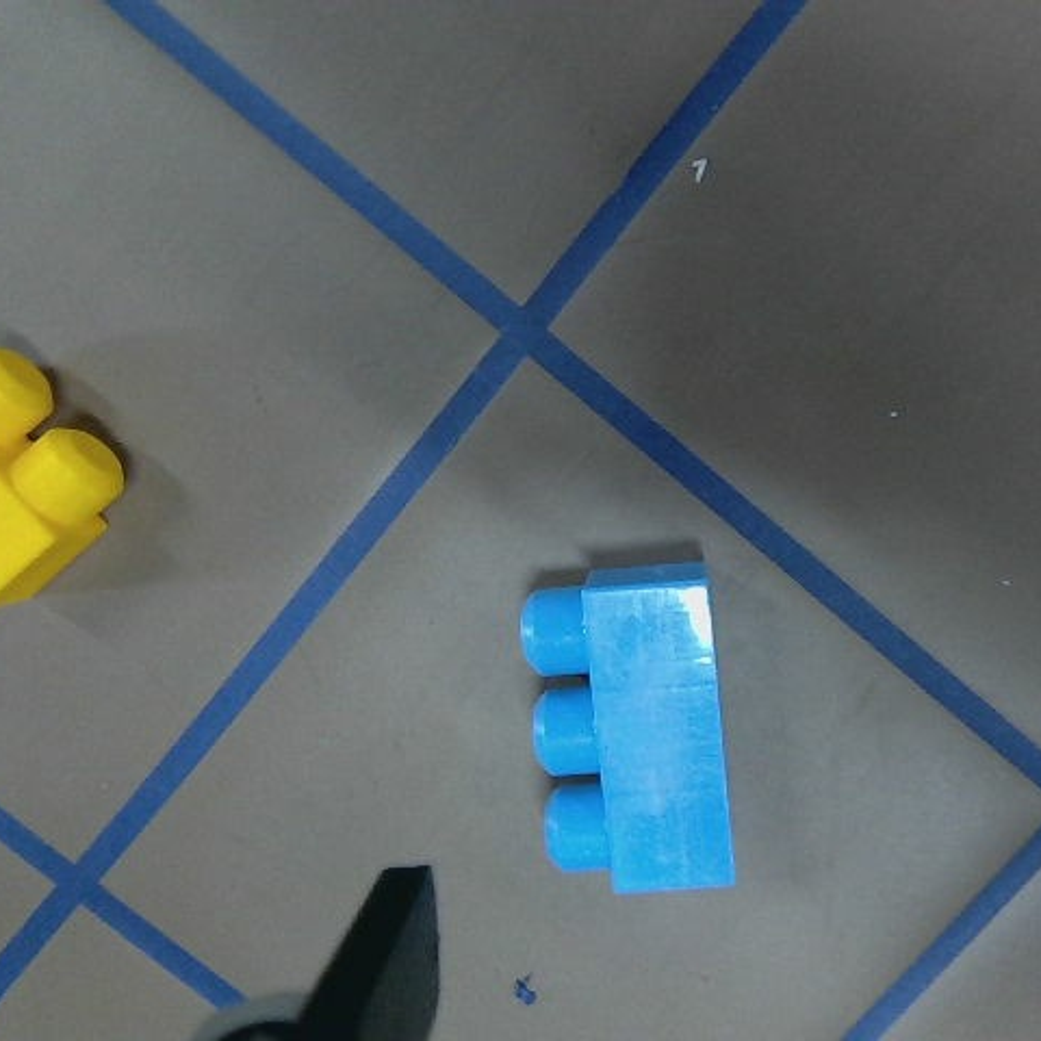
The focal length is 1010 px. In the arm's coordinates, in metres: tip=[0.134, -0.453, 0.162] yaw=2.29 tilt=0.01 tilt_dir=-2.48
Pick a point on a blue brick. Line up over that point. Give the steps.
Blue brick: at (634, 725)
Where the gripper would land: (717, 674)
Gap right in the picture ≈ -0.025 m
Gap up in the picture ≈ -0.015 m
Picture right, in the arm's axes = (cos(yaw), sin(yaw)) = (cos(2.29), sin(2.29)) = (-0.659, 0.752)
Picture up, in the arm's axes = (-sin(yaw), cos(yaw)) = (-0.752, -0.659)
Move = gap right × picture right + gap up × picture up = -0.025 × (-0.659, 0.752) + (-0.015) × (-0.752, -0.659) = (0.028, -0.009) m
New position = tip + move = (0.134, -0.453) + (0.028, -0.009) = (0.162, -0.462) m
Length of the move = √(0.028² + (-0.009)²) = 0.029 m
Lined up already (within 0.02 m)? 0.029 ≥ 0.02, so no
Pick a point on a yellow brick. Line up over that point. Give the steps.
Yellow brick: at (27, 486)
Where the gripper would land: (717, 674)
Gap right in the picture ≈ -0.200 m
Gap up in the picture ≈ 0.058 m
Picture right, in the arm's axes = (cos(yaw), sin(yaw)) = (cos(2.29), sin(2.29)) = (-0.659, 0.752)
Picture up, in the arm's axes = (-sin(yaw), cos(yaw)) = (-0.752, -0.659)
Move = gap right × picture right + gap up × picture up = -0.200 × (-0.659, 0.752) + 0.058 × (-0.752, -0.659) = (0.088, -0.189) m
New position = tip + move = (0.134, -0.453) + (0.088, -0.189) = (0.222, -0.642) m
Length of the move = √(0.088² + (-0.189)²) = 0.208 m
Lined up already (within 0.02 m)? 0.208 ≥ 0.02, so no
